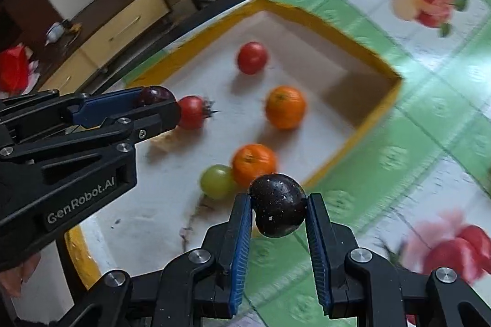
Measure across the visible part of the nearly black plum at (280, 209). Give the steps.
True span ≈ 2.7 cm
Endpoints: (272, 174), (286, 234)
Span in pixels = √((286 − 272)² + (234 − 174)²) = 62 px
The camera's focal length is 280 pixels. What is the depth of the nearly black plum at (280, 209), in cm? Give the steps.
Distance = focal length × true span / span in pixels = 280 × 2.7 / 62 = 12.2 cm
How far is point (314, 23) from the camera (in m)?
0.243
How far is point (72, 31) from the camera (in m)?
1.383
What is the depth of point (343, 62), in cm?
25.1
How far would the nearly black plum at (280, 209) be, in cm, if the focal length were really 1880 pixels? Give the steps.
Distance = focal length × true span / span in pixels = 1880 × 2.7 / 62 = 81.9 cm
